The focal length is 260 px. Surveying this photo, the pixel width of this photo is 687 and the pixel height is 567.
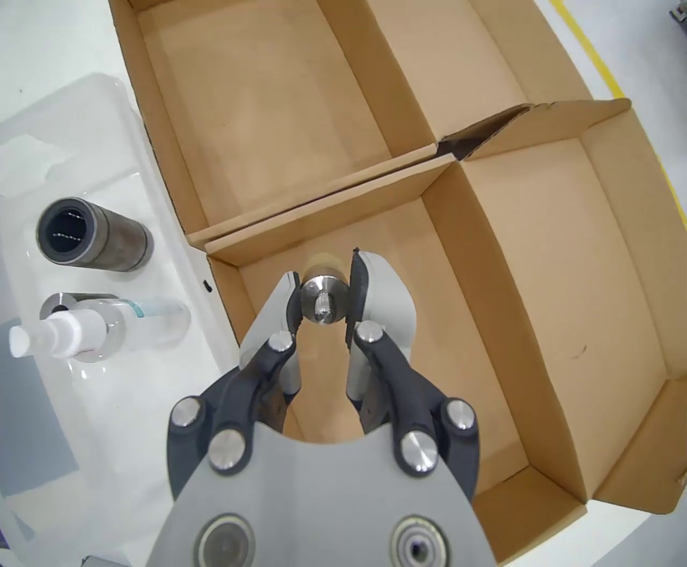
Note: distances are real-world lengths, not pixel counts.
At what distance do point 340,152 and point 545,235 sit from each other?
21.0cm

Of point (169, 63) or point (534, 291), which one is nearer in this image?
point (534, 291)

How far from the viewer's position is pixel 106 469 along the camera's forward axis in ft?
0.739

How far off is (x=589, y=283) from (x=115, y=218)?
42.7cm

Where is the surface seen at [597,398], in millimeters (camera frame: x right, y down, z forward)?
(234, 115, 206)

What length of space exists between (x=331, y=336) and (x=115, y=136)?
0.877 feet

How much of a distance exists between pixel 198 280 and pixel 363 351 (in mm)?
119

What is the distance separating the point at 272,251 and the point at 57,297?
0.175 metres

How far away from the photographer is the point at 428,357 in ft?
0.833

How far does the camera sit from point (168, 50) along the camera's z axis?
0.871 feet

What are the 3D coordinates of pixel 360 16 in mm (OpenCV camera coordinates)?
(24, -234, 226)

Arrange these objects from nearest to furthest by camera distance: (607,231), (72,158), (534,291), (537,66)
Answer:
(534,291)
(72,158)
(607,231)
(537,66)

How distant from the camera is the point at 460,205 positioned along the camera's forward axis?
0.221 metres

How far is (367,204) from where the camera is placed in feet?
0.744

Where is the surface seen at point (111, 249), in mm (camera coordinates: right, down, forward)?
(-178, -16, 199)

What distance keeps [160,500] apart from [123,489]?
0.037m

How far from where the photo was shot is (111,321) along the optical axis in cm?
15.2

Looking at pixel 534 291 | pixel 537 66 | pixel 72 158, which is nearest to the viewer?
pixel 534 291

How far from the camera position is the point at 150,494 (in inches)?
8.90

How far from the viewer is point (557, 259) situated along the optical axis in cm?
21.9

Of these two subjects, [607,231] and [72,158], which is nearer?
[72,158]

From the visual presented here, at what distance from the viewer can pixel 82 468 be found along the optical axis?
0.223m

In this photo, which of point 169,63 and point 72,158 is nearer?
point 72,158
